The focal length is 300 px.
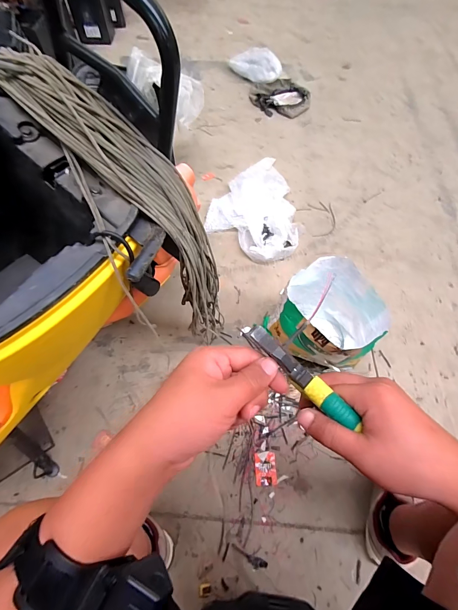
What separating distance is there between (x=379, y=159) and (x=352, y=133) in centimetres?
19.3

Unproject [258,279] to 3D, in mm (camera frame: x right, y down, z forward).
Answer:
(99, -86, 1007)

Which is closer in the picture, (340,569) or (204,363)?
(204,363)

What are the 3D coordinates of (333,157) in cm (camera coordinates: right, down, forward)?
(46.1, -65.2, 134.1)

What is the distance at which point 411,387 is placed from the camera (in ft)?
2.753

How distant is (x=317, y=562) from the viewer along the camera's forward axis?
0.654m

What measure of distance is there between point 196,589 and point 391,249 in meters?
1.118

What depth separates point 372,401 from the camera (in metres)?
0.244

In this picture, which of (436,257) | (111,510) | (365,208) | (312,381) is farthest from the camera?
(365,208)

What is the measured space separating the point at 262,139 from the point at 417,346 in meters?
1.086

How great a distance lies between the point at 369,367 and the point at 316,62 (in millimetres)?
1915

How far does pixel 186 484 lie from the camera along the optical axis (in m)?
0.709

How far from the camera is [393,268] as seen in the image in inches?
41.15

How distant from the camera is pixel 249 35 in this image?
1960 mm

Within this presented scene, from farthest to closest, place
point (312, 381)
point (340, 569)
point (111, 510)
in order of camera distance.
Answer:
point (340, 569)
point (312, 381)
point (111, 510)

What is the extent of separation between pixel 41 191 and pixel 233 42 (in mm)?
2109

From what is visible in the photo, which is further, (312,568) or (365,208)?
(365,208)

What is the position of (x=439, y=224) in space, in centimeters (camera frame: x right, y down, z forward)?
(79.2, -30.3, 114.1)

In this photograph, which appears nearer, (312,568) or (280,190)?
(312,568)

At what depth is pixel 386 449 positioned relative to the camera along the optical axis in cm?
22.9

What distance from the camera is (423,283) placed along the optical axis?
3.336 ft

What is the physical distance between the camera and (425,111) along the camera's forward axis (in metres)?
1.503

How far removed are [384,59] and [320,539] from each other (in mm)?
2433
